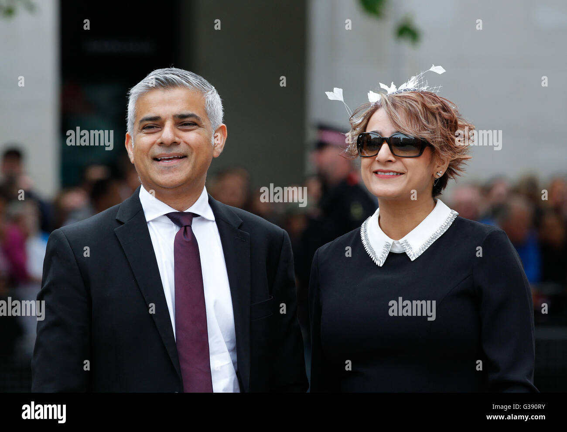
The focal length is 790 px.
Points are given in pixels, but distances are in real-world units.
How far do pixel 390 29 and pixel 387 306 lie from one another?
667 cm

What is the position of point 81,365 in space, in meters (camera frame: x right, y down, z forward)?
(-0.68, 0.51, 2.69)

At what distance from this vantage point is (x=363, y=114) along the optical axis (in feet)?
9.66

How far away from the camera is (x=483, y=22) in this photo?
930 cm

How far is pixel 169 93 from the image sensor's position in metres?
2.80

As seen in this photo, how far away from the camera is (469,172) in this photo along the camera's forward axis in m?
8.92

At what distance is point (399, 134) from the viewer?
2.83 metres

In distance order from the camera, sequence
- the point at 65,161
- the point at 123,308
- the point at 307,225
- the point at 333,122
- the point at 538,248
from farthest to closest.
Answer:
the point at 65,161 → the point at 333,122 → the point at 538,248 → the point at 307,225 → the point at 123,308

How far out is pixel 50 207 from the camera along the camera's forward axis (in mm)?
7180

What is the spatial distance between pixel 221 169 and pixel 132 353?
409 centimetres

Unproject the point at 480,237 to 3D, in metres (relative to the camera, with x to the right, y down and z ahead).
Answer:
(0.68, 0.07, 2.73)

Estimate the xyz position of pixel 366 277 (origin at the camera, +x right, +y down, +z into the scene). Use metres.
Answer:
(0.30, 0.22, 2.87)

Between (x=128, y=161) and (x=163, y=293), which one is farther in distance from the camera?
(x=128, y=161)

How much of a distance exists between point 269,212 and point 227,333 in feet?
13.9

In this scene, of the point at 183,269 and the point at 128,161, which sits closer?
the point at 183,269

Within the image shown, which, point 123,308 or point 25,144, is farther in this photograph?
point 25,144

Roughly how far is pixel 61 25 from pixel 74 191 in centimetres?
387

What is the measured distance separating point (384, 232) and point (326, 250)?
0.25 metres

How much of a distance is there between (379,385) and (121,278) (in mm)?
962

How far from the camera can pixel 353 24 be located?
8945 mm

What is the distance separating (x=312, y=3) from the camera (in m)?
9.09

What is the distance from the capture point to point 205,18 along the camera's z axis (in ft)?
30.6

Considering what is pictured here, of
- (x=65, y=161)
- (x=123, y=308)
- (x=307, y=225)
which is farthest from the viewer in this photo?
(x=65, y=161)
